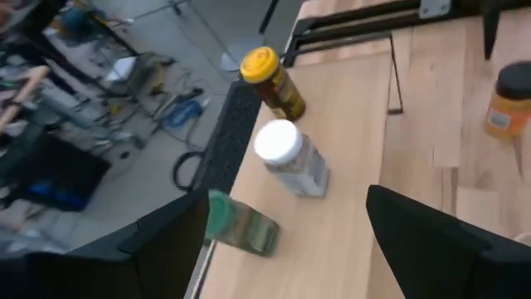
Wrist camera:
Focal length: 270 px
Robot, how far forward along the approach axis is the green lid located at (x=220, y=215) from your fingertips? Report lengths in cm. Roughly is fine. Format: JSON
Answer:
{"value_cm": 11}
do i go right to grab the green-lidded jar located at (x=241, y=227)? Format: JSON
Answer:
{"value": false}
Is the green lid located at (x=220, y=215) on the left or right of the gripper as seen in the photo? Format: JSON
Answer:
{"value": "left"}
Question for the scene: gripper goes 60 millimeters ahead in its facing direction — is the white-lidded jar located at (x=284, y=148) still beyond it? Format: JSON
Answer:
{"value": true}
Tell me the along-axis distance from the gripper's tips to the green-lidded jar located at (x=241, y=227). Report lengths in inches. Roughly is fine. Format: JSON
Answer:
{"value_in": 5}
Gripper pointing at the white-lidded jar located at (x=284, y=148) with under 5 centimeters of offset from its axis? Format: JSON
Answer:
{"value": true}
